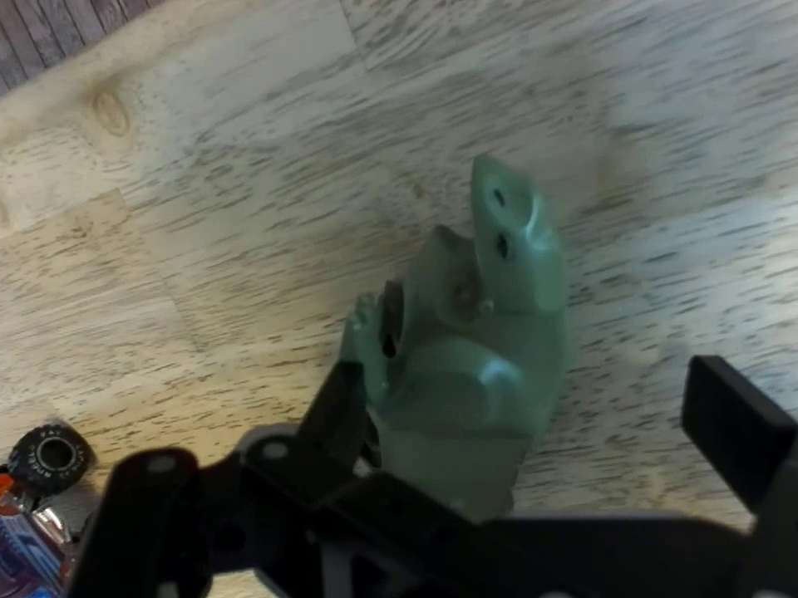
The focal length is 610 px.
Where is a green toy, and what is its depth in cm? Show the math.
Pixel: (468, 374)
Endpoints: (382, 295), (564, 374)
Span in pixels = √((564 - 382)² + (374 - 295)²) = 198 px
Real span ≈ 5.3 cm
Distance from the camera = focal length × real span / span in pixels = 610 × 5.3 / 198 = 16.3 cm
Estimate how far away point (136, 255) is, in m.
0.22
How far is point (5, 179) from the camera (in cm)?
22.3
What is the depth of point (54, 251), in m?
0.23
